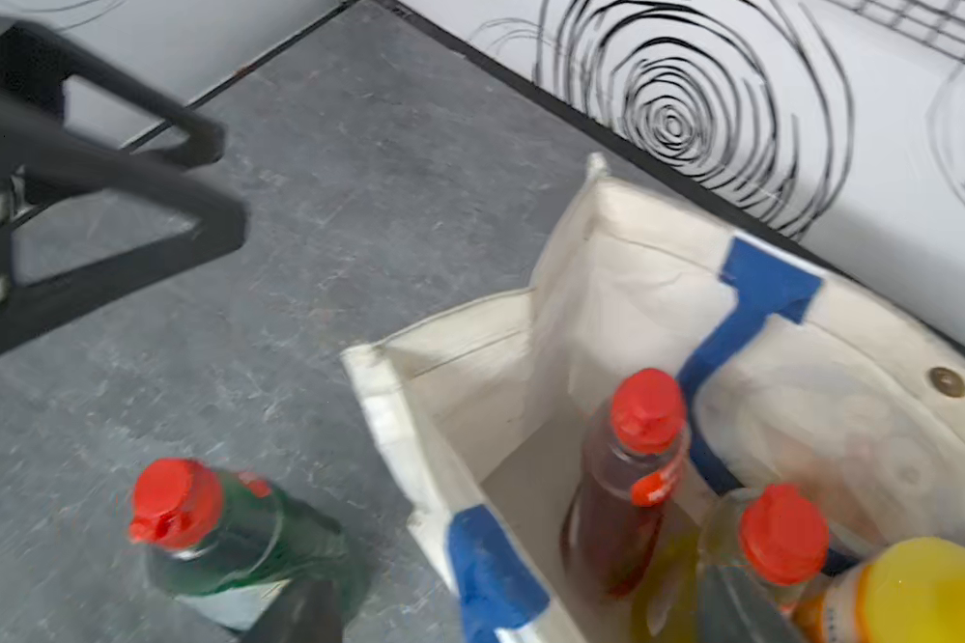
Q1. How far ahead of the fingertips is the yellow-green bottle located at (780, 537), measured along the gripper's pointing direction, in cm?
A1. 10.3 cm.

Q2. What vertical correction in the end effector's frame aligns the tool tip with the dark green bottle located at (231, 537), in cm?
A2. Down 13.9 cm.

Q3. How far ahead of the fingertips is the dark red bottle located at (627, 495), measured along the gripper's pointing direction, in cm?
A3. 14.6 cm.

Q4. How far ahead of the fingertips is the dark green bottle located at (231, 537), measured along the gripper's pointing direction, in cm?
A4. 12.5 cm.

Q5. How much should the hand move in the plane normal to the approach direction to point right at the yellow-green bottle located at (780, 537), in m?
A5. Right 0.095 m, down 0.111 m.

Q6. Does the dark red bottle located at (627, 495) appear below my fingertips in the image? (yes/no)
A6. No.

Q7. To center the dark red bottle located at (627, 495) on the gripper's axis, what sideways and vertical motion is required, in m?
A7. Right 0.048 m, down 0.139 m.

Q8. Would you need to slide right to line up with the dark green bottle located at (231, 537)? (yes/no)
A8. No.

